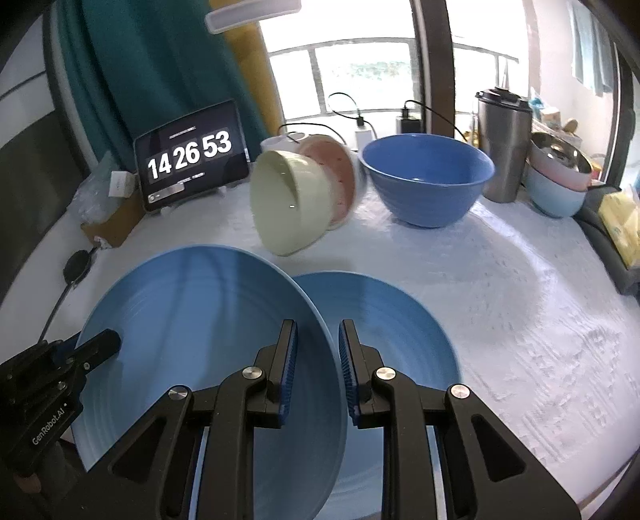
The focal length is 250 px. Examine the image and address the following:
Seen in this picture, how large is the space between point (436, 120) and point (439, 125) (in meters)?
0.01

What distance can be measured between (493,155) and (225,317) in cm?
36.6

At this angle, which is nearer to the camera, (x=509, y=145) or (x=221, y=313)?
(x=221, y=313)

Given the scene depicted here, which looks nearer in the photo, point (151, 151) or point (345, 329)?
point (345, 329)

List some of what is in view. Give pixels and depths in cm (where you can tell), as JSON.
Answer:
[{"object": "cream bowl", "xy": [288, 208], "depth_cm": 31.8}, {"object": "big blue bowl", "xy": [426, 180]}, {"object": "pink bowl", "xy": [340, 180], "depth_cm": 25.8}, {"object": "white cloth", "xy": [520, 300], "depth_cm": 18.0}, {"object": "steel tumbler", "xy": [504, 144], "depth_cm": 22.7}]

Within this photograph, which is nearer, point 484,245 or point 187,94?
point 484,245

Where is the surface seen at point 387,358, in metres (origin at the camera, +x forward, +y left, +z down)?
(0.174, -0.055, 0.074)

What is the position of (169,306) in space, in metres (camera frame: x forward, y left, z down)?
(0.150, 0.104, 0.032)

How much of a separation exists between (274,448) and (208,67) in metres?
0.54

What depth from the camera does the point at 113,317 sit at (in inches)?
5.29

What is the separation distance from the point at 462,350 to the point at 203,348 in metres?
0.20

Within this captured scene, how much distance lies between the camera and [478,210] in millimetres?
284

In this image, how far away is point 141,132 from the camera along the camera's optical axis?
1.371ft

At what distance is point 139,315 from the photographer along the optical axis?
0.14 m

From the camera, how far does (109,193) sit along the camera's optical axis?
33.5 cm

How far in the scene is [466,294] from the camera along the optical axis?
0.20 meters

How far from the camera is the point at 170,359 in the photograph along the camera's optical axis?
0.14 metres

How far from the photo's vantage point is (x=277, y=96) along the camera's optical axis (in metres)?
0.40
